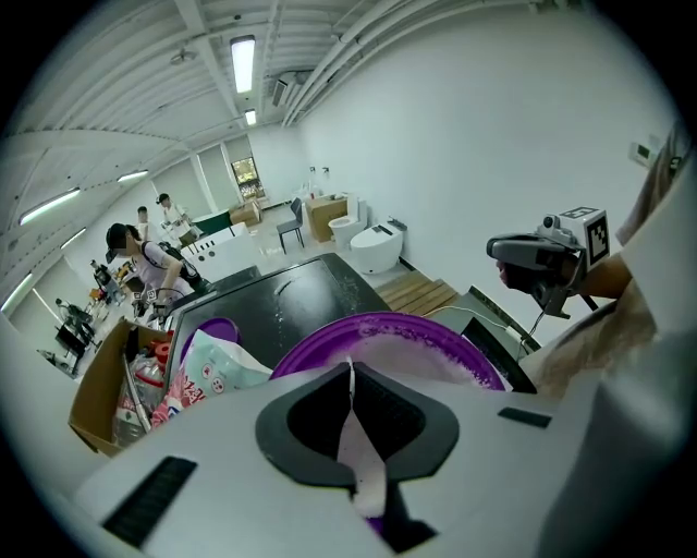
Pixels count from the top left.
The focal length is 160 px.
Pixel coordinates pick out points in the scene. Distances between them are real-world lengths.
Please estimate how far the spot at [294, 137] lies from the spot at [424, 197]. About 449 cm
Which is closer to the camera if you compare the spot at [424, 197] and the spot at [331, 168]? The spot at [424, 197]
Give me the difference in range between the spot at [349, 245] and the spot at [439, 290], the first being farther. About 102 cm
